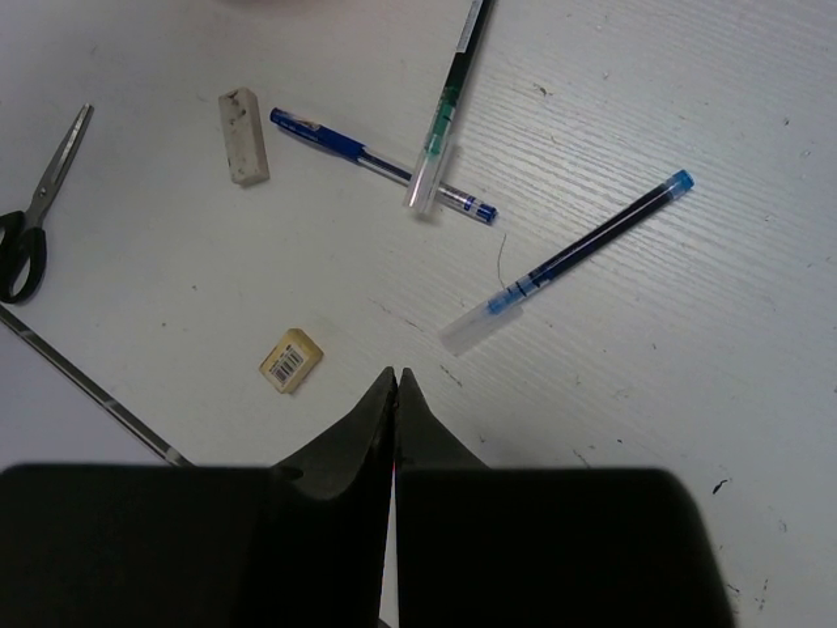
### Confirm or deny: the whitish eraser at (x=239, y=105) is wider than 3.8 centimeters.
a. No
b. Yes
a.

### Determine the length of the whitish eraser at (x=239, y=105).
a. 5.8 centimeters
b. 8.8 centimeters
a.

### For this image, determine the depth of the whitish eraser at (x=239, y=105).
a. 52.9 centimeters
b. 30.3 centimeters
b.

